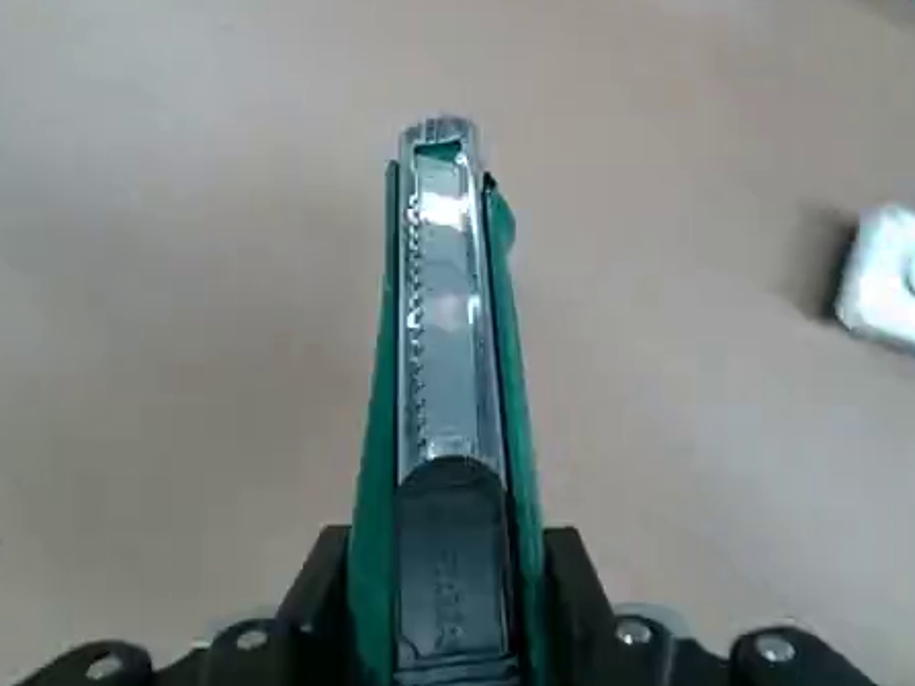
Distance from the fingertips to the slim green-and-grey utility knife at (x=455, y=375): 4cm.
